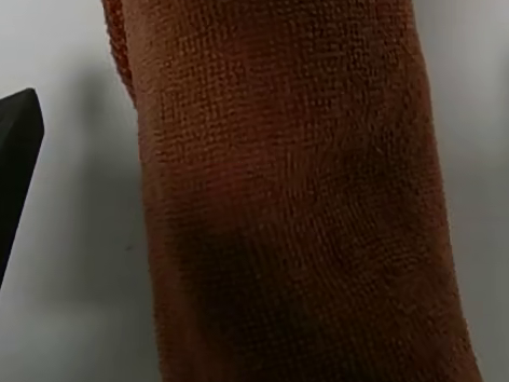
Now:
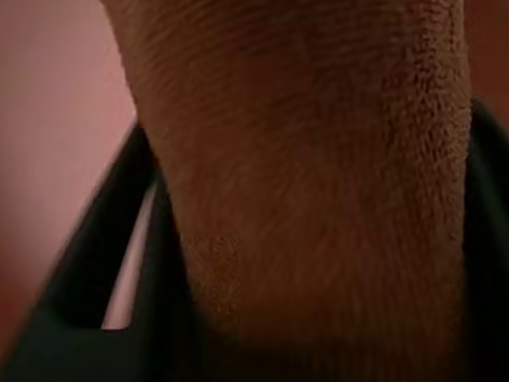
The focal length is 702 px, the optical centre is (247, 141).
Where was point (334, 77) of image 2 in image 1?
moved
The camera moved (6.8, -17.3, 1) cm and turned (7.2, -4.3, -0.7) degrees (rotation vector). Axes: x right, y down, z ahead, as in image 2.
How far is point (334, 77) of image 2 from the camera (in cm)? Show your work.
Match in image 1: it moved, so can't triangulate
Estimated depth ~ 8.3 cm
